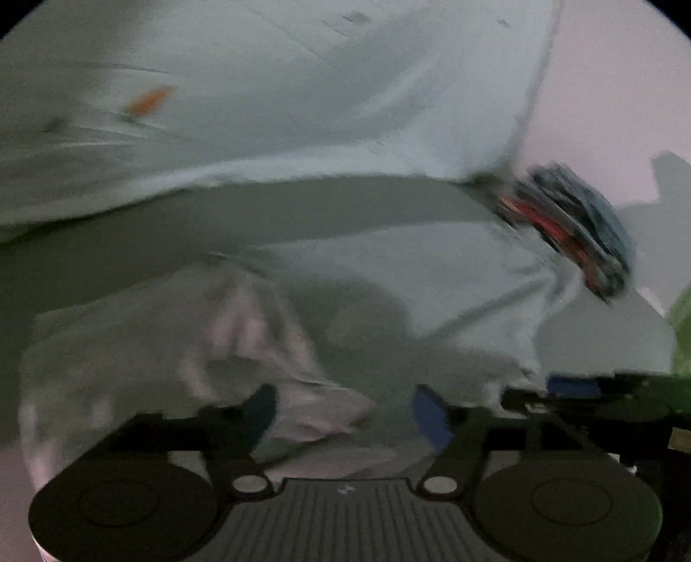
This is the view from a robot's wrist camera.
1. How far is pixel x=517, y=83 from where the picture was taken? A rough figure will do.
56 cm
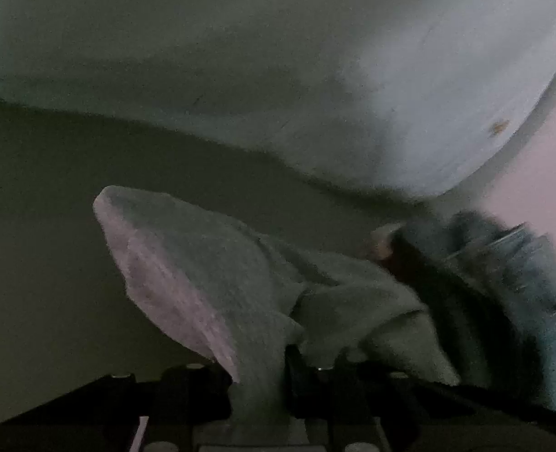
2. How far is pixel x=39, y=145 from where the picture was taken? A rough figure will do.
28 cm
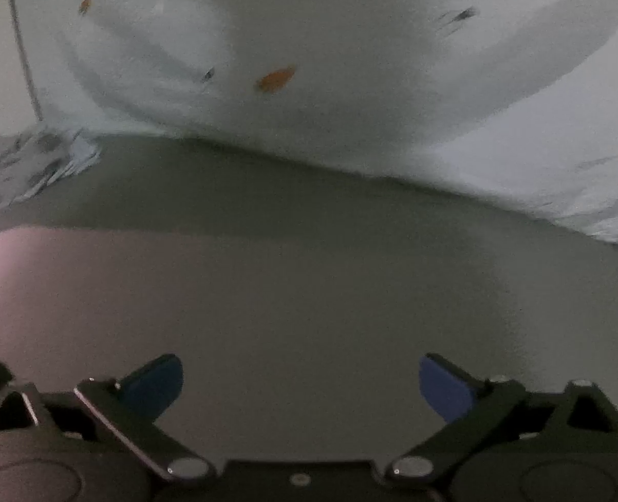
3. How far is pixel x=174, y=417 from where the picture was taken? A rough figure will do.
26 cm
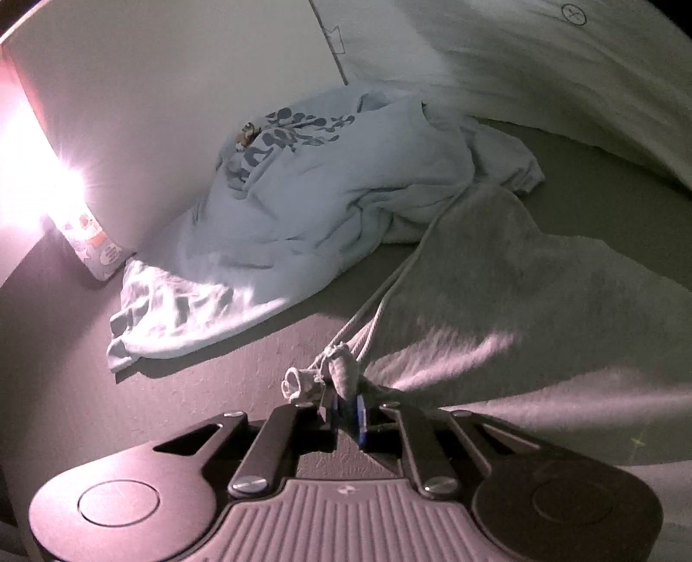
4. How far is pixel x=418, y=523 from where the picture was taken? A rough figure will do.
5 cm
